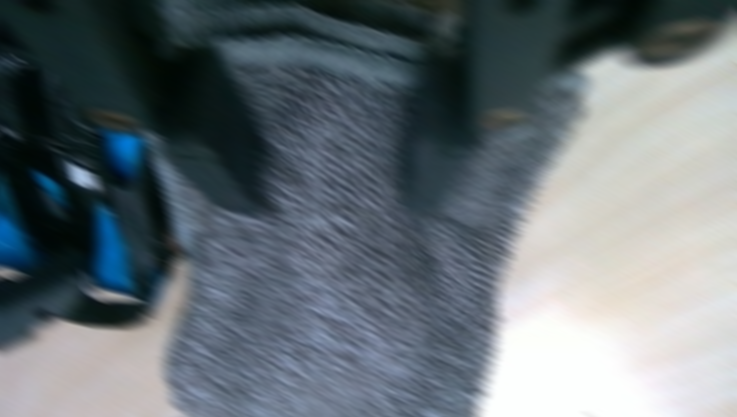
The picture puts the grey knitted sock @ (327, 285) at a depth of 0.093 m.
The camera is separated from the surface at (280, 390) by 0.106 m.
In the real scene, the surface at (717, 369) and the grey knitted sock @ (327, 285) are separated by 0.149 m, point to point.
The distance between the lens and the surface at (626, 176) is 0.109 m.
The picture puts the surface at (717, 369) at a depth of 0.137 m.
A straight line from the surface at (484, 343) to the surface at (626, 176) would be 0.064 m long.
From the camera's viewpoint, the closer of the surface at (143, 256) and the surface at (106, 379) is the surface at (143, 256).
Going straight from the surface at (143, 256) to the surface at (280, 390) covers 0.053 m.
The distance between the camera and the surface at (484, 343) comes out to 0.097 m.
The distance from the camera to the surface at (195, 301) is 0.103 m.
